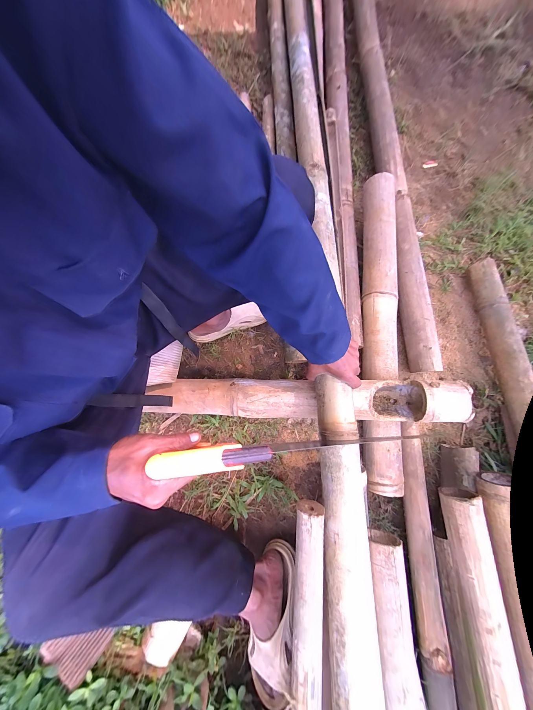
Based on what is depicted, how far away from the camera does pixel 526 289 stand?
64.1cm

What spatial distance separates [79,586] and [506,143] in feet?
4.95

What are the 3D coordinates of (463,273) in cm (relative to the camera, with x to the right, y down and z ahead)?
(59.7, -24.8, 68.0)

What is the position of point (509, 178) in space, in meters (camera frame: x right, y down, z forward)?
(0.747, -0.544, 0.691)

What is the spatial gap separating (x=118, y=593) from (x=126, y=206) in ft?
1.76

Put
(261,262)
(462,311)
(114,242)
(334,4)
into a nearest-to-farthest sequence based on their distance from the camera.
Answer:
(114,242), (261,262), (462,311), (334,4)

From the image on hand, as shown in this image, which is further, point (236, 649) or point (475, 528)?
point (236, 649)

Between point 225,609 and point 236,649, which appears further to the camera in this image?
point 236,649

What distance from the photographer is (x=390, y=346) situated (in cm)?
56.5

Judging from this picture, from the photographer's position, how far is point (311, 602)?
34.0 centimetres

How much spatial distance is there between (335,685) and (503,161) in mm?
1359

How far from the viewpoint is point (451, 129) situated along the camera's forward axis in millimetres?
765

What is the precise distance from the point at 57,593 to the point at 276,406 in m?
0.43

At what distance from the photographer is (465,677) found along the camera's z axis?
42.1cm

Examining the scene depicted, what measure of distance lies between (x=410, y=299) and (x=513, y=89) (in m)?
0.93

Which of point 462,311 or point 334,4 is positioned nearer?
point 462,311

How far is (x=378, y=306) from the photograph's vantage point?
0.58m

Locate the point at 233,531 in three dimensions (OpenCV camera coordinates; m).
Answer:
(-0.087, 0.462, 0.587)

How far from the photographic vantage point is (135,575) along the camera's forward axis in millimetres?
369

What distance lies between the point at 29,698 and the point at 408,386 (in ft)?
3.05

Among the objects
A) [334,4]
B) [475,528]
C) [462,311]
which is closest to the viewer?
[475,528]

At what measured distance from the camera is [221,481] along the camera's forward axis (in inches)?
23.51

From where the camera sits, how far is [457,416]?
458 mm
